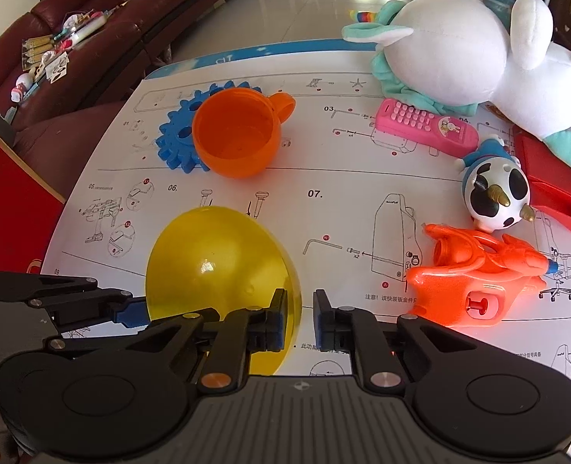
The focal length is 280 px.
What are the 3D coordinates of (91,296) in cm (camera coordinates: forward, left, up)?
(13.2, 10.8, -3.6)

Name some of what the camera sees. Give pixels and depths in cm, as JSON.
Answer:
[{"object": "sheet", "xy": [332, 224], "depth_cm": 20.3}, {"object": "orange shell", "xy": [236, 135], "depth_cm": 21.8}, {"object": "dark brown leather sofa", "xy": [100, 54], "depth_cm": 87.6}]

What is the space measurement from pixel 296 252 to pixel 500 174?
0.15 metres

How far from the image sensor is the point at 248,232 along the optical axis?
0.430ft

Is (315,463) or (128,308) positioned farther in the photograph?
(128,308)

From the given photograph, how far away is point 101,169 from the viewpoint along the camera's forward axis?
0.965 ft

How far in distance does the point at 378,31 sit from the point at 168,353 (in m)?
0.22

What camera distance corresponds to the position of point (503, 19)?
12.8cm

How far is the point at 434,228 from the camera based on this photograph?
162 mm

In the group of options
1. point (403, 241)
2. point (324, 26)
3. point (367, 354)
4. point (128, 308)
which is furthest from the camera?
point (324, 26)

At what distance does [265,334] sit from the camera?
3.63 inches

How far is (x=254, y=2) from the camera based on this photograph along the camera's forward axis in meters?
1.60

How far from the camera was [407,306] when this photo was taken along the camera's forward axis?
0.546ft

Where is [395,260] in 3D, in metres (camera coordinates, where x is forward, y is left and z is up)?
(0.182, -0.072, -0.019)

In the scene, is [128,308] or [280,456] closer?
[280,456]

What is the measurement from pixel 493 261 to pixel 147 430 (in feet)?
0.61

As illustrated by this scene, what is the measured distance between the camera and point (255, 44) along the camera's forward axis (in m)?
1.24

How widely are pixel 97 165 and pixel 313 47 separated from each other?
31.2cm
